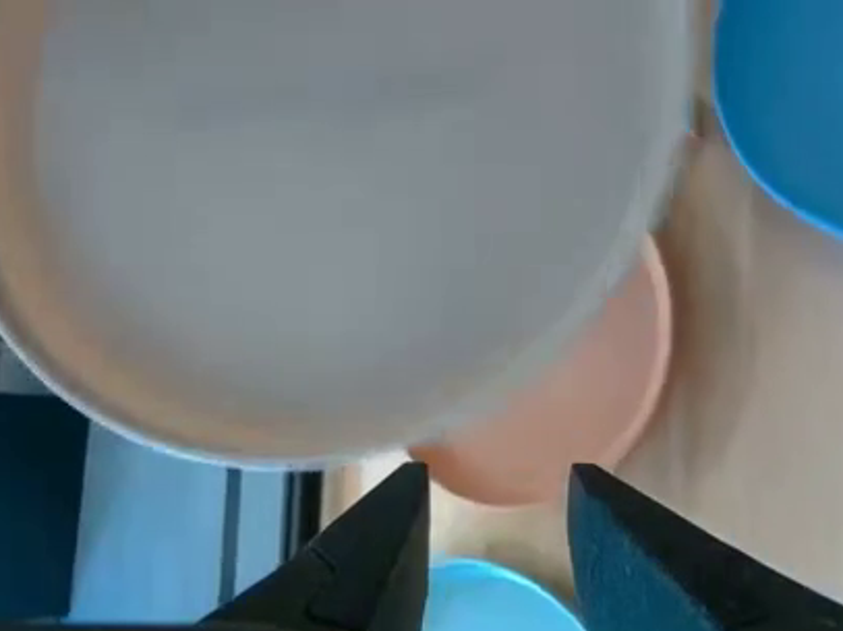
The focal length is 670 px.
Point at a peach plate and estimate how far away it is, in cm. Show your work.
Position in the image: (583, 394)
Endpoints: (466, 497), (671, 317)
Apparent size = √((671 - 466)² + (497 - 317)²) = 273 px
Actual size ≈ 14.6 cm
Distance from the camera = focal length × actual size / apparent size = 670 × 14.6 / 273 = 35.8 cm
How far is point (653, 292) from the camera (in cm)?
33.1
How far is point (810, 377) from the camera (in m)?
0.285
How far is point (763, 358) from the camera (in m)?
0.297
